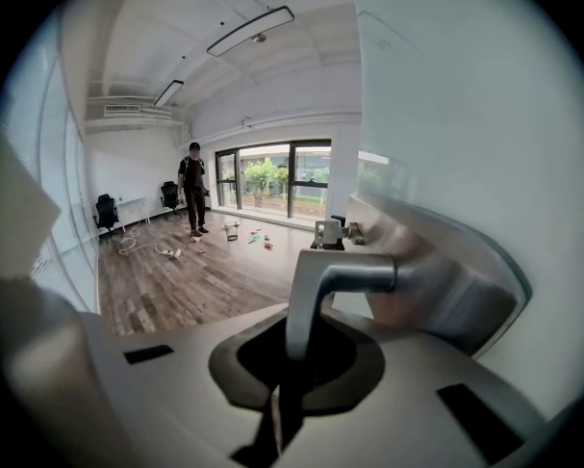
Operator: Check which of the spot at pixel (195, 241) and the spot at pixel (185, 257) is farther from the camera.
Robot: the spot at pixel (195, 241)
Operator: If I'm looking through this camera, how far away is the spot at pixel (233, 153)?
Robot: 3.62 meters
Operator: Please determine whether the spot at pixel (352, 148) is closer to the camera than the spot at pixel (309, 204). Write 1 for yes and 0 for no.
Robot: 1
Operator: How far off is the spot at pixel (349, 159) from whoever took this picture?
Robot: 2.14 meters
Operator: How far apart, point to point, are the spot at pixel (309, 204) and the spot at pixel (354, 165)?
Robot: 1.30 meters
